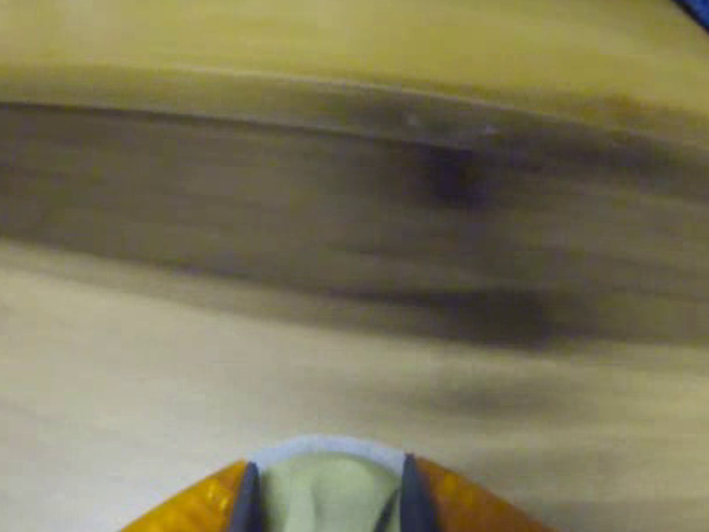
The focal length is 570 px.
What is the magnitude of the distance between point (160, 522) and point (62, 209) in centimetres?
19.3

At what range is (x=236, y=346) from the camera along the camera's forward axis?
0.21 metres

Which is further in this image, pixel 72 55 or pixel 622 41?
pixel 622 41

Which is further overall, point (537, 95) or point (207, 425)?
point (207, 425)

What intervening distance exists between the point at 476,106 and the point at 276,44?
1.92 inches

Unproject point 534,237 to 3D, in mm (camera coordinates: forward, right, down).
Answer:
(249, 81, -14)

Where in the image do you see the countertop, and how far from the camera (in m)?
(318, 9), 0.136 m

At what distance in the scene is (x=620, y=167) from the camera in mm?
117

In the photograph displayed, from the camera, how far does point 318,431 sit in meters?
0.19

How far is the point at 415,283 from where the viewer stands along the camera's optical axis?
232 mm

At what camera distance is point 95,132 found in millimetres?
278

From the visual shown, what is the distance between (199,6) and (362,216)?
13.7 centimetres

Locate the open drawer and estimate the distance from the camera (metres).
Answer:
[318,360], 0.208 metres

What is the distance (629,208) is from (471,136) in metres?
0.19

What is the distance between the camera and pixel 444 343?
0.707 feet

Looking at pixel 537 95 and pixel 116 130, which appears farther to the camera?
pixel 116 130

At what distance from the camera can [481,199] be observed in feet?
0.86

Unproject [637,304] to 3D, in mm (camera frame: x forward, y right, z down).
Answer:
(230, 124, 20)

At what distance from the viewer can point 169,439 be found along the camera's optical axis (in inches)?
7.19
